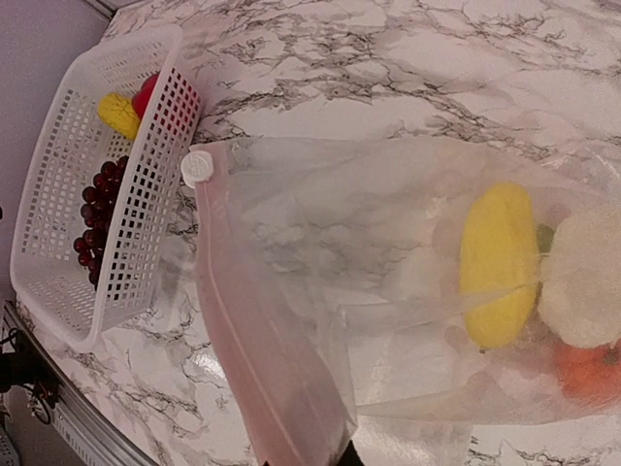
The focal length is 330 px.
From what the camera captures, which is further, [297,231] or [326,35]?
[326,35]

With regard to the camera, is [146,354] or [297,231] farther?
[146,354]

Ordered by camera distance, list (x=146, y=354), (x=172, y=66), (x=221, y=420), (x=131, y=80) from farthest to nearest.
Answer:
(x=131, y=80) → (x=146, y=354) → (x=221, y=420) → (x=172, y=66)

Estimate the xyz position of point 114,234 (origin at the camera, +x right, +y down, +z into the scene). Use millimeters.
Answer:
(-161, 4, 257)

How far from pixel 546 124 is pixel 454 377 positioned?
239 mm

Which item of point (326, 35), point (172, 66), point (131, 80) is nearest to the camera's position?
point (172, 66)

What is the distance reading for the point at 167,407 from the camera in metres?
0.34

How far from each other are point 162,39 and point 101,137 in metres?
0.23

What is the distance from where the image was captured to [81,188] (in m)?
0.43

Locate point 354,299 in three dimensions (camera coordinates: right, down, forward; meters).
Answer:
(0.045, 0.060, 0.285)

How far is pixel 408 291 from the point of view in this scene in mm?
267

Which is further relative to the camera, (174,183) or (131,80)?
(131,80)

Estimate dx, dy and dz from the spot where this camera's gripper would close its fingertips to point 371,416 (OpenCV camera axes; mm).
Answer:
(60, 115, 170)

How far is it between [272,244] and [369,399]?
0.559 ft

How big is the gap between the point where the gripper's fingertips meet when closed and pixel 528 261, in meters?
0.20

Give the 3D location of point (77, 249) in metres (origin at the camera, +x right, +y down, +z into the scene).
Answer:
(-0.286, 0.025, 0.359)

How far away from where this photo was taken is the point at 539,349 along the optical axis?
0.21 metres

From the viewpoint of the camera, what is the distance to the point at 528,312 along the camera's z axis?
204mm

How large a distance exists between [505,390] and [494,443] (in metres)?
0.05

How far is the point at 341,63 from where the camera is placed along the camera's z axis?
1.064 ft

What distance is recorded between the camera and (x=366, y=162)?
297 mm

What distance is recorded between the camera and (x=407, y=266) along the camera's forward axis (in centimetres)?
27.3

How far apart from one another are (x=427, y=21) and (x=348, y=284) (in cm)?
28.8

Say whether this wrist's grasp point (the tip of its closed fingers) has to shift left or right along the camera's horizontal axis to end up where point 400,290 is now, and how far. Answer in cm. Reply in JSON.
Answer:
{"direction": "right", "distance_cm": 8.1}

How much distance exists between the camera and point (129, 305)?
1.030 feet

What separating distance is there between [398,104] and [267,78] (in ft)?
0.51

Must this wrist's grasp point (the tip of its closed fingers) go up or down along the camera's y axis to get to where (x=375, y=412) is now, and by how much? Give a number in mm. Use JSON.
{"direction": "down", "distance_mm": 110}
